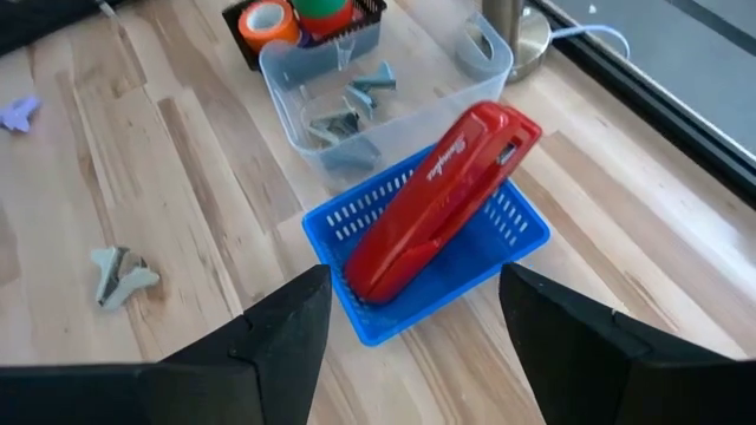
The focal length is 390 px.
**Question:** Would at least one of these be false in the camera view: 'the red stapler is right of the gripper', 'the gripper is left of the red stapler'?
**Answer:** no

**Question:** Would turning the camera left swing it toward or away from the blue basket near (504, 230)?
**Answer:** away from

